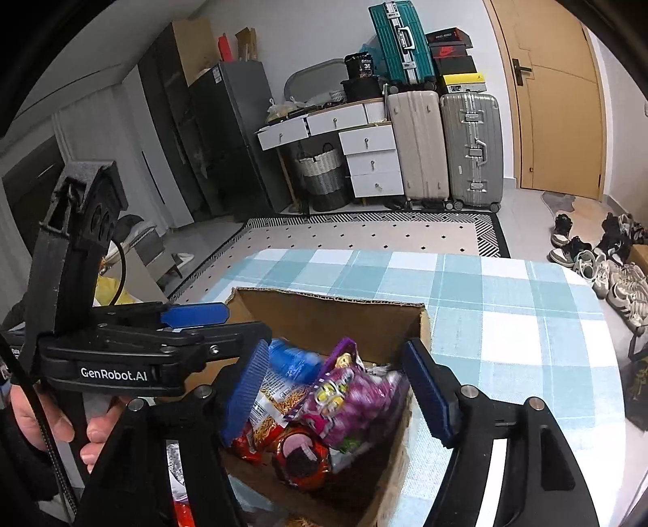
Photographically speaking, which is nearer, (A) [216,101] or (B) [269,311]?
(B) [269,311]

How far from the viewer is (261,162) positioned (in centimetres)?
194.8

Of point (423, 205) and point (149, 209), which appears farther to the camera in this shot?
point (149, 209)

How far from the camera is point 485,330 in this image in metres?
0.248

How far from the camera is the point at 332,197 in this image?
1.939 m

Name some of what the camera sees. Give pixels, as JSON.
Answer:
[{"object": "purple bag", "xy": [352, 389]}]

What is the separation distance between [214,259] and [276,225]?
0.612 m

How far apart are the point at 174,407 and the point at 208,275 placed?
6.213 feet

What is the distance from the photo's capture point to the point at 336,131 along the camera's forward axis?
1.731 meters

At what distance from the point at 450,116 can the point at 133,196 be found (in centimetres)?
375.2

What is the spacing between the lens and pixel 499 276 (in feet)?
1.000

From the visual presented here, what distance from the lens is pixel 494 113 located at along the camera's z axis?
1018mm

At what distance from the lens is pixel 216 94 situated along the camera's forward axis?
1.519 meters

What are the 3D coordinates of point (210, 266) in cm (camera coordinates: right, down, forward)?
(-100.0, -12.4, 182.8)

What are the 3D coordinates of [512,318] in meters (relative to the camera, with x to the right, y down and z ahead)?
(0.217, 0.046, 0.246)

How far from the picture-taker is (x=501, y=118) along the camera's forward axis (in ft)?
4.459

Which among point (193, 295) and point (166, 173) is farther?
point (166, 173)

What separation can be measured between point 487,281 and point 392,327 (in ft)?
0.677
